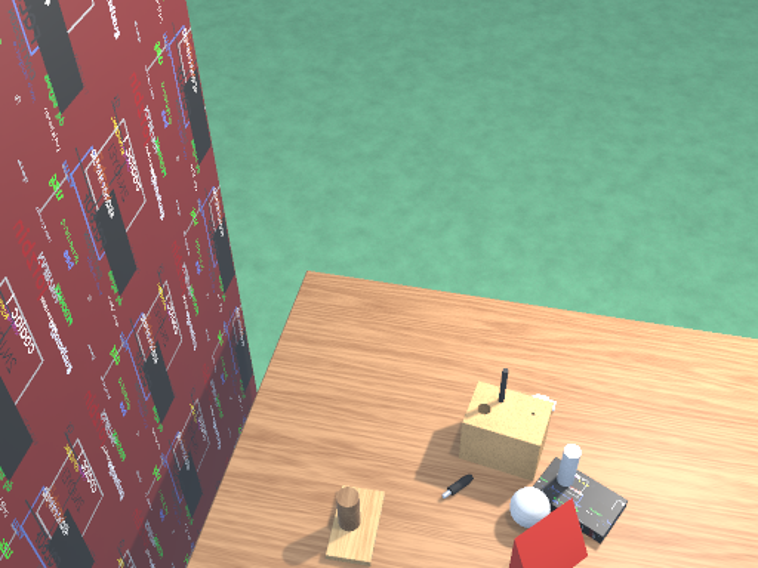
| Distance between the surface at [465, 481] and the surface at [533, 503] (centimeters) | 8.7 cm |
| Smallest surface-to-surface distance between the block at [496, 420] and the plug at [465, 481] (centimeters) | 2.0 cm |
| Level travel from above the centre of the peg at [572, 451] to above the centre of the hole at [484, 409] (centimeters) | 10.6 cm |
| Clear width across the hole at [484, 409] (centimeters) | 1.5 cm |
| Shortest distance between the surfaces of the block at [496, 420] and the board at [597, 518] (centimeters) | 0.6 cm |
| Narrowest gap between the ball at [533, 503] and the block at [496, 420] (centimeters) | 2.6 cm |
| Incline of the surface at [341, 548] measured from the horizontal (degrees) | 0° |
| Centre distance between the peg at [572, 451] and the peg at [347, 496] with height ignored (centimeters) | 24.3 cm |
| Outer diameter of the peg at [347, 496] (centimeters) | 2.4 cm |
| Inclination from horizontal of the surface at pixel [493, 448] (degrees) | 90° |
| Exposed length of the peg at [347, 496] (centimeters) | 5.0 cm |
